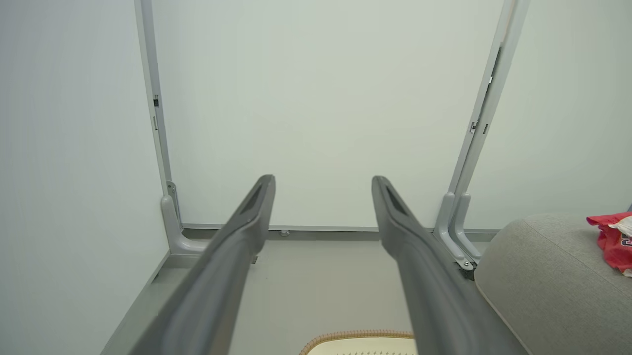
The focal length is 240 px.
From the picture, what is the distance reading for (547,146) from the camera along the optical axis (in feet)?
2.745

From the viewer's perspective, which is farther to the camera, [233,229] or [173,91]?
[173,91]

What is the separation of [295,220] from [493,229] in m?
0.799

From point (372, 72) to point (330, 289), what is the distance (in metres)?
0.650

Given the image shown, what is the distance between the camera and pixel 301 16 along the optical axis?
0.618 metres

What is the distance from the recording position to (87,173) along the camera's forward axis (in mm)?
389

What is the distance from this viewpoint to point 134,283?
0.528 m

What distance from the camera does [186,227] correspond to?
82.1cm

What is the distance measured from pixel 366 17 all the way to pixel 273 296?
0.806m

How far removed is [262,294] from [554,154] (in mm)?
1119

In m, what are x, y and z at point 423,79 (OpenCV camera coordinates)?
(0.319, -0.270, 0.714)

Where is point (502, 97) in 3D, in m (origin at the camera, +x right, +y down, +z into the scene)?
(0.600, -0.232, 0.759)

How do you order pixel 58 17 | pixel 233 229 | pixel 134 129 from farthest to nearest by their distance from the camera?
pixel 134 129 > pixel 58 17 > pixel 233 229

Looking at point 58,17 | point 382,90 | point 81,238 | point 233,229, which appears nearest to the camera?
point 233,229

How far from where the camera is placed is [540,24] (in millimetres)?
682

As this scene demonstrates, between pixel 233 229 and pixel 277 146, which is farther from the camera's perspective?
pixel 277 146

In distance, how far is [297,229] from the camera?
866mm

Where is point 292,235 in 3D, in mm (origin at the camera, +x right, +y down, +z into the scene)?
(-91, 255, 936)

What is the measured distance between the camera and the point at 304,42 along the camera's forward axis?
2.112 feet

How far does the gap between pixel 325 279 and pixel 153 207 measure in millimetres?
526

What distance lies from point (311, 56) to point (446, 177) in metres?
0.608

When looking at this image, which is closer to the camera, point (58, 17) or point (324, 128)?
point (58, 17)

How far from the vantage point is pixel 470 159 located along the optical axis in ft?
2.721
